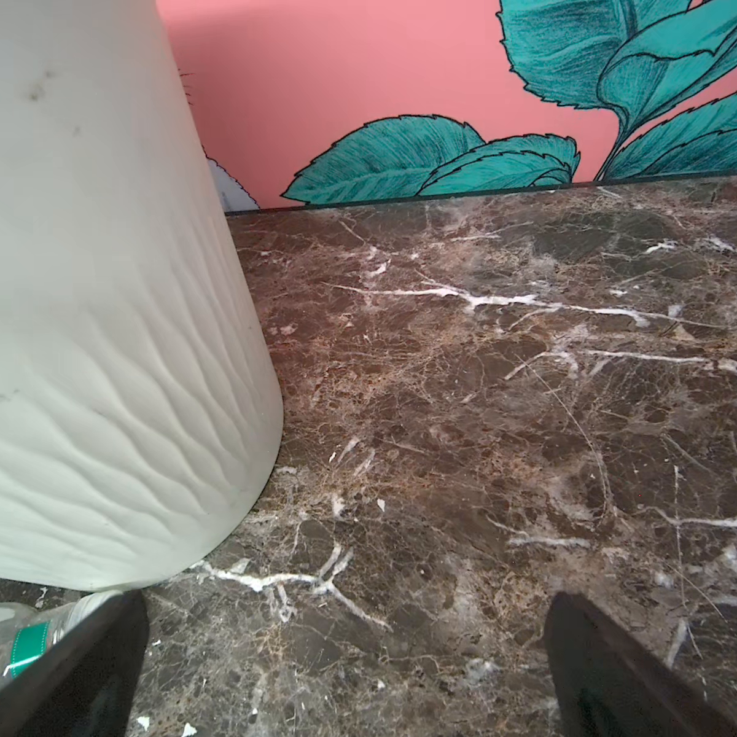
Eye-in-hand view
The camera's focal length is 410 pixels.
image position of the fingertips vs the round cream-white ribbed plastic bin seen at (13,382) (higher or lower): Lower.
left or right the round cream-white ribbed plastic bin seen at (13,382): Left.
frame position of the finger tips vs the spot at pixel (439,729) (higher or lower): Higher.
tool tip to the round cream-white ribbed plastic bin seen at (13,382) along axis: 2in.
